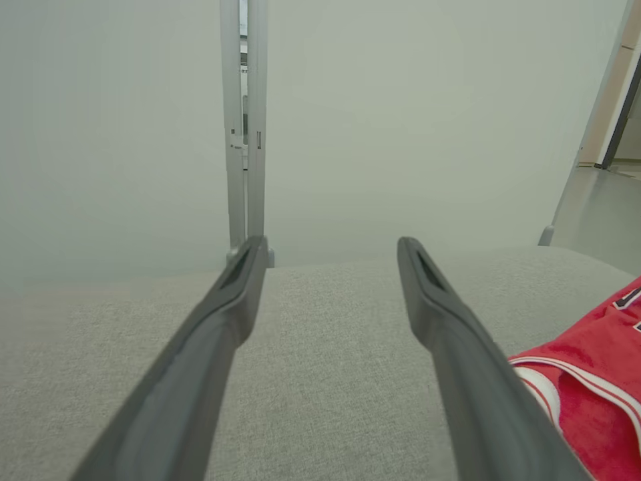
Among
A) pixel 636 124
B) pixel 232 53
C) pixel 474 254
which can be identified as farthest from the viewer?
pixel 636 124

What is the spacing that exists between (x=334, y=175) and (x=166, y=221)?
14.77 inches

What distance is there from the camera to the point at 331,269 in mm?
462

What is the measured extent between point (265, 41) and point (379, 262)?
0.458 m

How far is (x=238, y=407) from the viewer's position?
24.2 cm

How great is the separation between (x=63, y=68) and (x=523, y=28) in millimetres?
964

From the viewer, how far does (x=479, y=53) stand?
729 millimetres

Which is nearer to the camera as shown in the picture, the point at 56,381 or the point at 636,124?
the point at 56,381

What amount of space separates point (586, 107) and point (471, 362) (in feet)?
3.911

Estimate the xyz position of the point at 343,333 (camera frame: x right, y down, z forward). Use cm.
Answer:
(2.3, 9.1, 32.3)

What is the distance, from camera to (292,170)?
0.712 meters

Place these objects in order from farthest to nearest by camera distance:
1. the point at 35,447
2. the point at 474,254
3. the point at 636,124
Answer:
the point at 636,124
the point at 474,254
the point at 35,447

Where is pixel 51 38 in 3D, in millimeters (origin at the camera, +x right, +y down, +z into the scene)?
(-432, -325, 493)

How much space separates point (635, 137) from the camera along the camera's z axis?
3.602m

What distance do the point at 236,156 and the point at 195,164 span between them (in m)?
0.082

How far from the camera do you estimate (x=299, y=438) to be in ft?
0.737

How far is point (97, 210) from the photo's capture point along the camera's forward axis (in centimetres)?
62.3

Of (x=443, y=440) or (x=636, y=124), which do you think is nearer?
(x=443, y=440)

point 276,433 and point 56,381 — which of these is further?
point 56,381

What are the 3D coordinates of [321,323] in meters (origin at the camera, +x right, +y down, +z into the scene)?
(0.001, 0.084, 0.335)

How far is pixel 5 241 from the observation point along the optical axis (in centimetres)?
59.2

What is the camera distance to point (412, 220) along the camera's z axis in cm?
87.2

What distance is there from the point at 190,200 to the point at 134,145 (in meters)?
0.142
